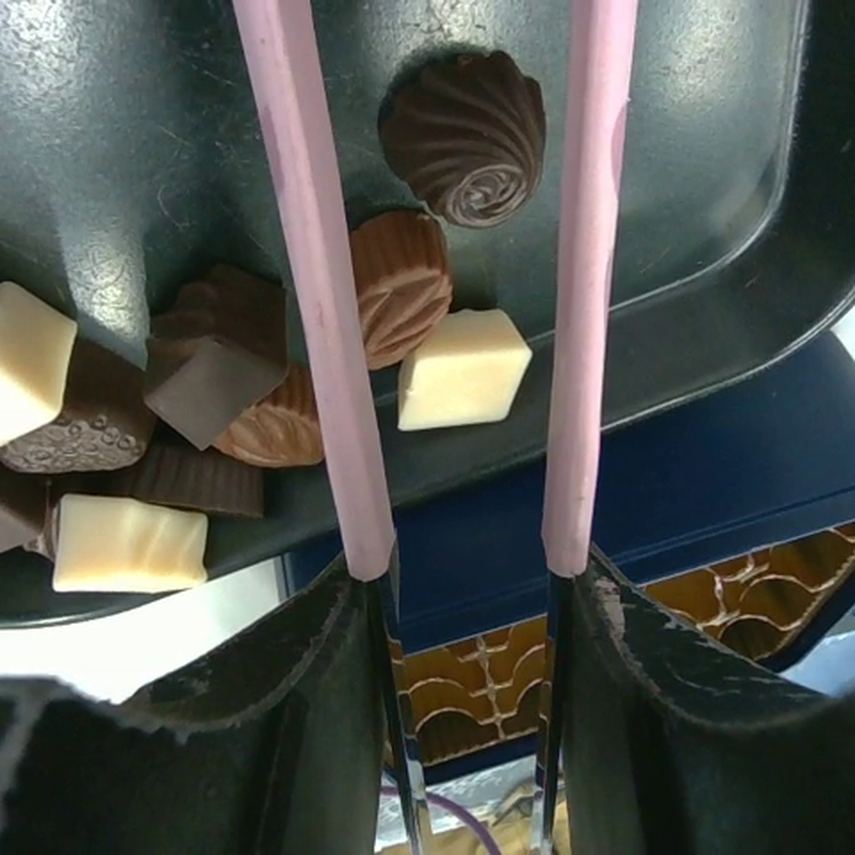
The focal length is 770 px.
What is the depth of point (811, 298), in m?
0.182
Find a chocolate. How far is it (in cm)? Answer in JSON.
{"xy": [462, 129], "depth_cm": 12.7}
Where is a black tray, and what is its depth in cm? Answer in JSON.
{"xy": [47, 114], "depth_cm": 11.8}
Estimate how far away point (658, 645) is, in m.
0.084
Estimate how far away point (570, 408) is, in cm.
10.3
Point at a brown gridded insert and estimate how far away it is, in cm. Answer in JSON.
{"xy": [798, 574], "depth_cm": 28.0}
